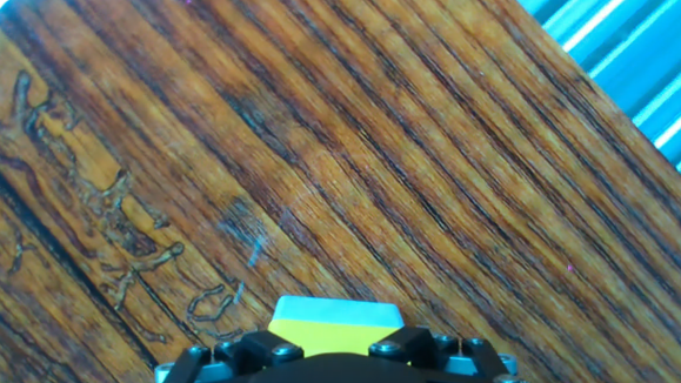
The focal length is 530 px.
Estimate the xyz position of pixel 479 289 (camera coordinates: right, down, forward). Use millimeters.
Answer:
(82, 58, 313)

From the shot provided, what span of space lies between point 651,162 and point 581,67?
0.229 ft

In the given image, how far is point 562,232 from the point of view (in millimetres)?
312

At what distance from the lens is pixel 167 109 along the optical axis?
0.304m

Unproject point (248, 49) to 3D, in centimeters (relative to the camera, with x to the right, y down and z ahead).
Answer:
(-5.2, -8.1, 30.3)

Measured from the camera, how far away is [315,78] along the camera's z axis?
1.001ft

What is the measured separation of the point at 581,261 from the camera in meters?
0.313

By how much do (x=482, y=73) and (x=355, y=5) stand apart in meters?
0.083

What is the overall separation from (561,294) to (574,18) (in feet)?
0.529

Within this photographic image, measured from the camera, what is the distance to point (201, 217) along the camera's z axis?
307mm

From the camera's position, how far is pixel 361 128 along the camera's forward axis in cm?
30.7

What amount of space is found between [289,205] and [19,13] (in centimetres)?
18.5

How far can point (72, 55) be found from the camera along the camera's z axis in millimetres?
301

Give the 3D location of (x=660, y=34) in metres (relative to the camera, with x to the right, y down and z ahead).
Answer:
(0.187, -0.092, 0.309)

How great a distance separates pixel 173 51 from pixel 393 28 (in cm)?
12.6

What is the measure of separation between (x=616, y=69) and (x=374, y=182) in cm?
15.6

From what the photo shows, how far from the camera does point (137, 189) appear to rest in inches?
12.02

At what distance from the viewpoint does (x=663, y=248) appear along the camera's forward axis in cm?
31.5
